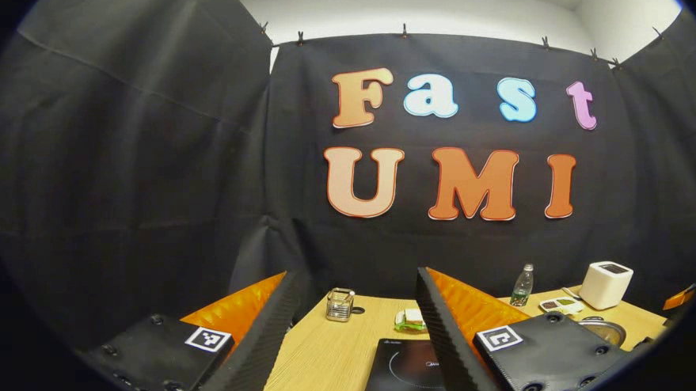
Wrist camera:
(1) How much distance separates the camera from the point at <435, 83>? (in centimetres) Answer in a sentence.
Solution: The camera is separated from the point at <435, 83> by 93.1 centimetres.
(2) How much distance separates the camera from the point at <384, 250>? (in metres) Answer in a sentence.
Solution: The distance between the lens and the point at <384, 250> is 0.996 metres.
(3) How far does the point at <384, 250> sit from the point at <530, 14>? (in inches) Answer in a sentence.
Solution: A string stretched from the point at <530, 14> to the point at <384, 250> would measure 84.1 inches.
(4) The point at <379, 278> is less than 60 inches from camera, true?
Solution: yes
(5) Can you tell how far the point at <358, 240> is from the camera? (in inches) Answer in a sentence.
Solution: Along the camera's viewing axis, the point at <358, 240> is 39.9 inches out.
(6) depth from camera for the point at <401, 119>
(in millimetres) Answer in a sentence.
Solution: The range from the camera to the point at <401, 119> is 969 millimetres.
